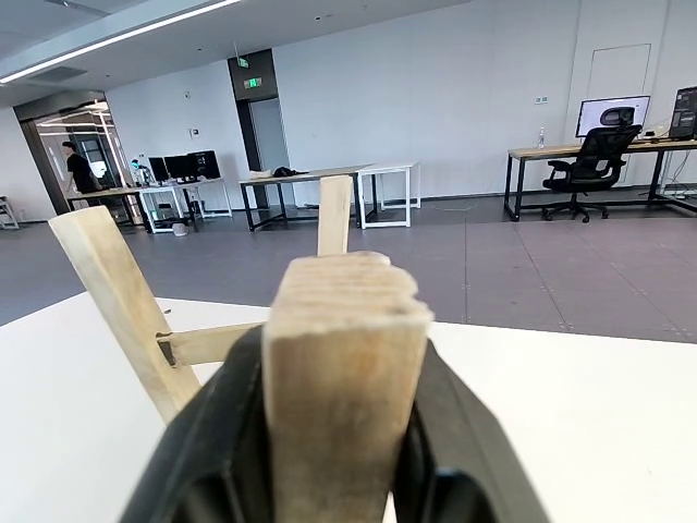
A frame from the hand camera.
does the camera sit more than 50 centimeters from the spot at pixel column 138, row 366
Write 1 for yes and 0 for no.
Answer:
0
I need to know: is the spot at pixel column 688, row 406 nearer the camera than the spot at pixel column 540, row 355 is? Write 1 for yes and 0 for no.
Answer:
1
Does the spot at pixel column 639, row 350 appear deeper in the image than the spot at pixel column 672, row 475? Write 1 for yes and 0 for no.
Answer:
1
